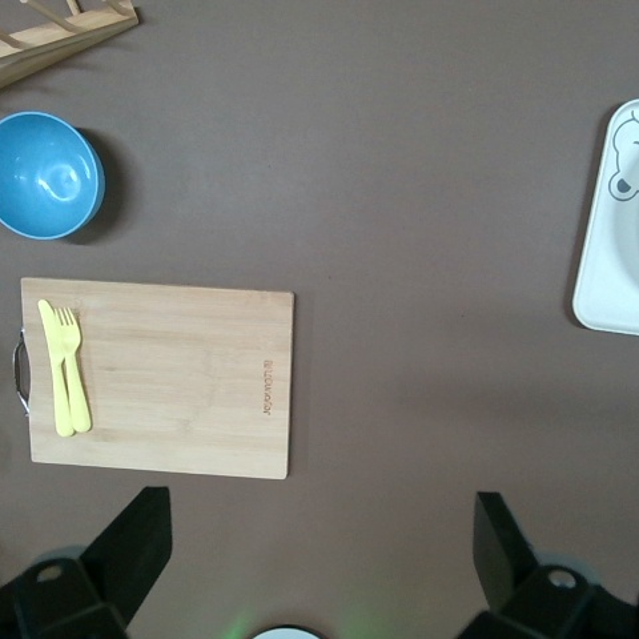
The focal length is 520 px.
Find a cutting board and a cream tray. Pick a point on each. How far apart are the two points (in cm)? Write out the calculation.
Cutting board: at (159, 380), depth ≈ 63.4 cm
Cream tray: at (611, 285), depth ≈ 61.8 cm
Difference in the image plane ≈ 56.2 cm
Depth difference = 63.4 - 61.8 = 1.6 cm
Total distance = √(difference in the image plane² + depth difference²) = √(56.2² + 1.6²) = 56.2 cm
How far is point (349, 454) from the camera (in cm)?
66.1
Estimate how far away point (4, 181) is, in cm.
57.9
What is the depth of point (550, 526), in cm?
67.4
